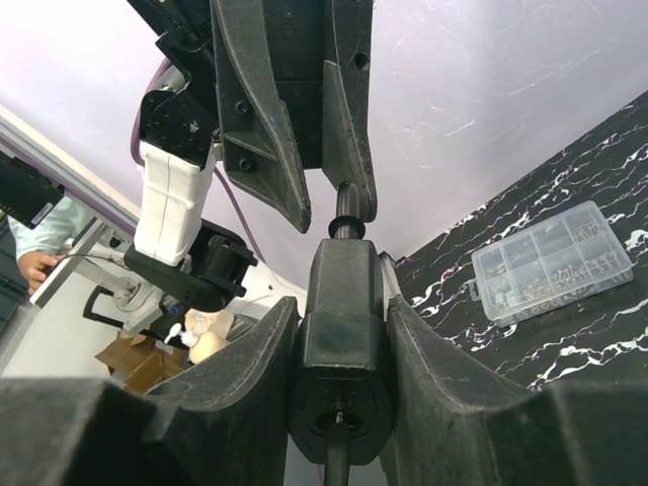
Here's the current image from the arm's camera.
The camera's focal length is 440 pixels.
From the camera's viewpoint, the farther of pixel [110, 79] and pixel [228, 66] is pixel [110, 79].
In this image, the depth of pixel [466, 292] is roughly 73.4 centimetres.
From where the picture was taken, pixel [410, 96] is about 74.9 centimetres away.
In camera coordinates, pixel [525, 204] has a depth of 76.7 centimetres.
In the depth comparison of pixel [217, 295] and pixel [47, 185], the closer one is pixel [217, 295].
